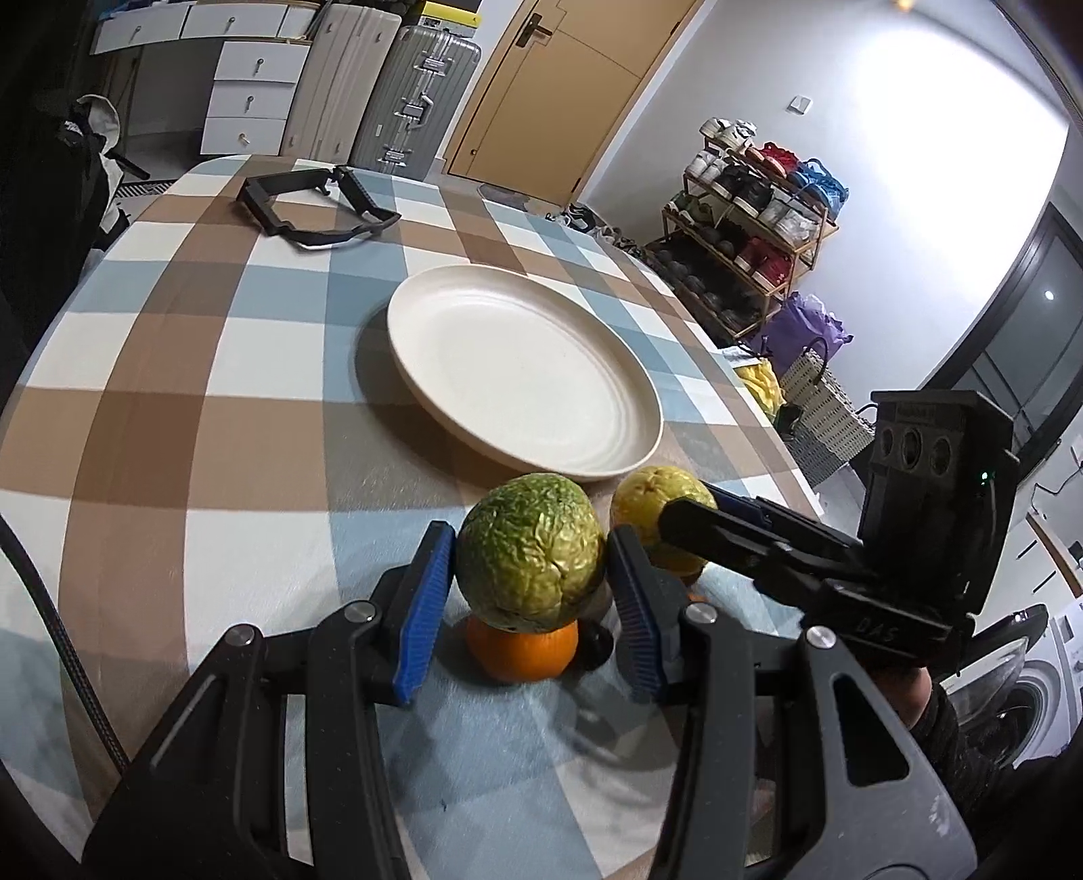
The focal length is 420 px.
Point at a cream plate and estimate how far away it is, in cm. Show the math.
Position in the image: (505, 361)
Edge pixels: (391, 298), (655, 450)
Size in pixels = √((655 − 391)² + (450 − 298)²) = 305 px
Real size ≈ 19.1 cm
Depth = focal length × real size ÷ size in pixels = 420 × 19.1 ÷ 305 = 26.3 cm
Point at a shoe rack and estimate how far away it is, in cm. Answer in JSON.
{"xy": [803, 254], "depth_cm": 129.2}
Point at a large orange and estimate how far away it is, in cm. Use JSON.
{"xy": [516, 658], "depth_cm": 12.9}
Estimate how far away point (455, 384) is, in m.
0.246
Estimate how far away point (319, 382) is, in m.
0.203
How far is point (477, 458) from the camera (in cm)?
22.1
